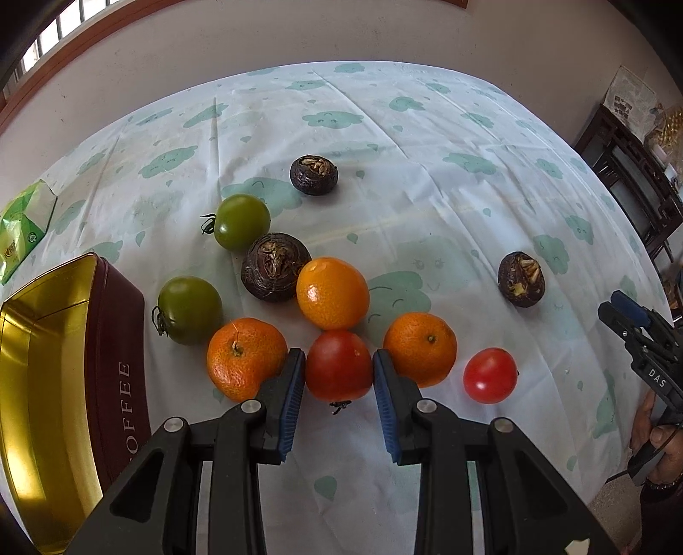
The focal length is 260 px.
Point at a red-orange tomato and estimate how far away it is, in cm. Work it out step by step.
Location: (340, 363)
Endpoints: (339, 330), (339, 401)
Size in the image = 401 − 330 = 71 px
True size ≈ 3.1 cm
Depth = focal length × true size ÷ size in the image = 260 × 3.1 ÷ 71 = 11.4 cm
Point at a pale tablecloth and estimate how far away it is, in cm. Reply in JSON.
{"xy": [426, 192], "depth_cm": 20.0}
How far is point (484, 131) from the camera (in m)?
0.279
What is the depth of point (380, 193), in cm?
19.5
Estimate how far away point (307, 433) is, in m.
0.118
